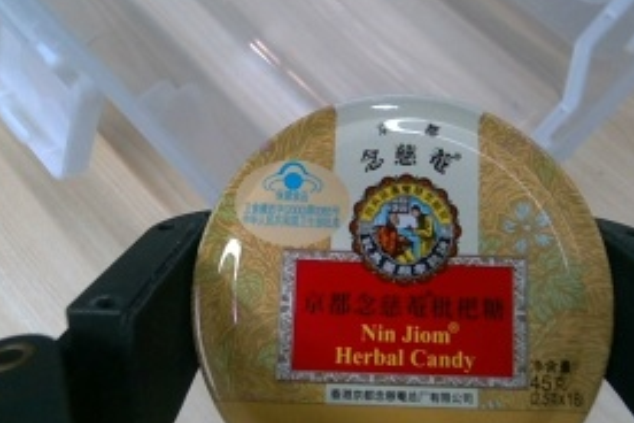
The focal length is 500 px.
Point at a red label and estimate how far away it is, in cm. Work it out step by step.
Position in the image: (373, 325)
Opposite edges: (293, 316), (514, 322)
Apparent size = √((514 - 293)² + (322 - 316)²) = 221 px
Real size ≈ 3.1 cm
Depth = focal length · real size / apparent size = 500 · 3.1 / 221 = 7.0 cm
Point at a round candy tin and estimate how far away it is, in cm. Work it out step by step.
Position in the image: (405, 304)
Opposite edges: (196, 285), (609, 290)
Apparent size = √((609 - 196)² + (290 - 285)²) = 413 px
Real size ≈ 6.0 cm
Depth = focal length · real size / apparent size = 500 · 6.0 / 413 = 7.3 cm
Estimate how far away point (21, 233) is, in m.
0.24
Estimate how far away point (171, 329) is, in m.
0.07
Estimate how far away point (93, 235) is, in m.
0.24
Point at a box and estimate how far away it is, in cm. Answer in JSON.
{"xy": [226, 28], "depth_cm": 27.6}
